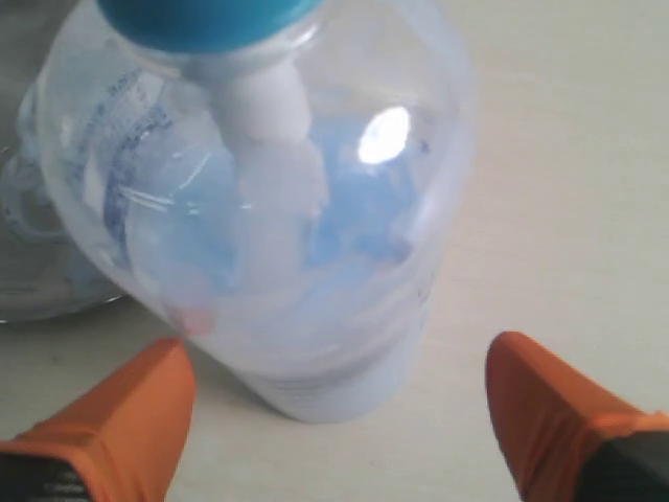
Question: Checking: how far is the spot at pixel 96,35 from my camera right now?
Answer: around 9.1 centimeters

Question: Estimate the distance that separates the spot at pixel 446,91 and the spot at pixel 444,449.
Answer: around 19.3 centimeters

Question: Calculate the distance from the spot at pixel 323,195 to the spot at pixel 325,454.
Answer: around 17.6 centimeters

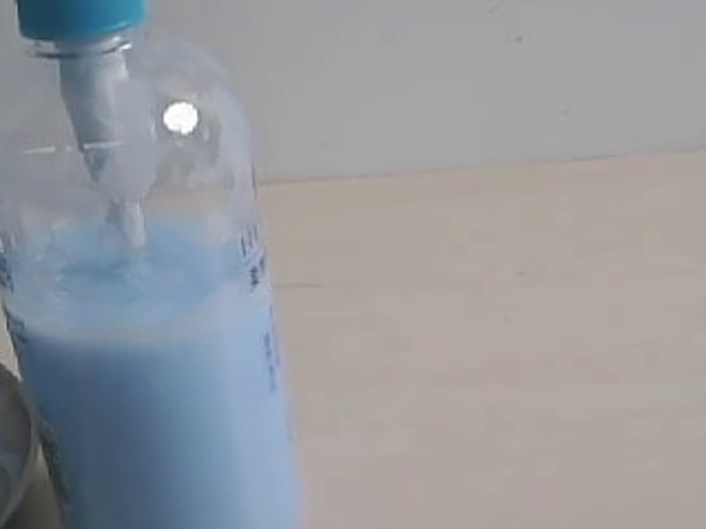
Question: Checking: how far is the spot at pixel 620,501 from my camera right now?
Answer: around 40.5 centimeters

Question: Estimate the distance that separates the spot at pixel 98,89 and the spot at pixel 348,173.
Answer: around 38.4 centimeters

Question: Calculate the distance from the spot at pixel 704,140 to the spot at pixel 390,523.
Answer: around 37.9 centimeters

